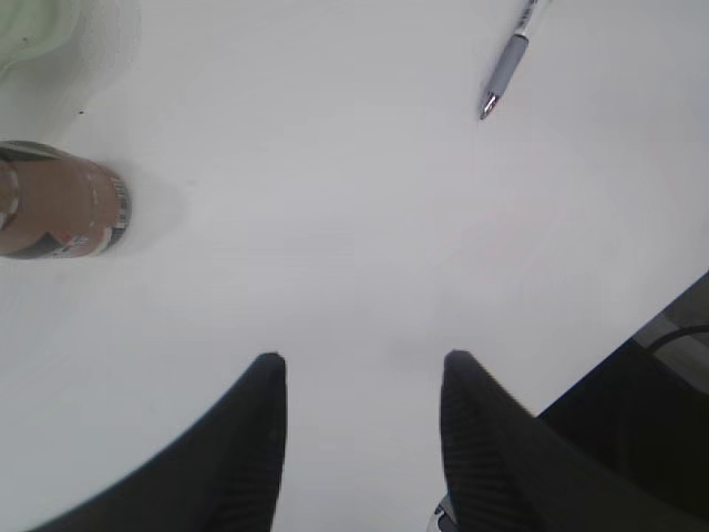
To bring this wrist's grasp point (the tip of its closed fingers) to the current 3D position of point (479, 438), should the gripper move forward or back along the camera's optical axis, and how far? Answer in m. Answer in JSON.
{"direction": "back", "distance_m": 0.029}

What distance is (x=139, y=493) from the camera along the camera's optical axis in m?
0.069

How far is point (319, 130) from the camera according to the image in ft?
1.140

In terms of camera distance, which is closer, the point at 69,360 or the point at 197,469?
the point at 197,469

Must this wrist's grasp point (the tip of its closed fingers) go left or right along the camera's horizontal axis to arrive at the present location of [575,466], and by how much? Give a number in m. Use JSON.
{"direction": "right", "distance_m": 0.028}

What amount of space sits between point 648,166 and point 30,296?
0.400 metres

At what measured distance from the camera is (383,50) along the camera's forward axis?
1.144 feet

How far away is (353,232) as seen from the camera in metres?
0.349

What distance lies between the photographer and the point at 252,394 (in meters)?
0.097

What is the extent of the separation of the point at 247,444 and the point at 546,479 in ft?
0.144

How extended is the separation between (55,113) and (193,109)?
8.4 cm

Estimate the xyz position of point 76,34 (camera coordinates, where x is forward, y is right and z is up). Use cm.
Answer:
(34.2, -17.3, 13.3)

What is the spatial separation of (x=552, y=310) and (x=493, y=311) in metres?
0.038

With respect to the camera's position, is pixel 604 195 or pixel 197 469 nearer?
pixel 197 469

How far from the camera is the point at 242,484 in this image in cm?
8.1

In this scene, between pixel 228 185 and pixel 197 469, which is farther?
pixel 228 185

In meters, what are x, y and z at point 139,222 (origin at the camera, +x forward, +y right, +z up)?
(0.344, -0.136, 0.017)

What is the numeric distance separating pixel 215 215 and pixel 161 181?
0.131 feet

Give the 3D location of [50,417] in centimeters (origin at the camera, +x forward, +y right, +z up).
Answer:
(34.2, -19.0, -10.5)

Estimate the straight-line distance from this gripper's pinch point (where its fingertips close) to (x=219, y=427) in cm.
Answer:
4.1

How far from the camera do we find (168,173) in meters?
0.344

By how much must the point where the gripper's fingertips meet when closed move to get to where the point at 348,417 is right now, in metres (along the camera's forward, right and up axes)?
(0.229, -0.007, -0.076)

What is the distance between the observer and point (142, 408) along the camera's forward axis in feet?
1.130

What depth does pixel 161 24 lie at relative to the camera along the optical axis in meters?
0.344

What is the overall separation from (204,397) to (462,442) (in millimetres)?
276
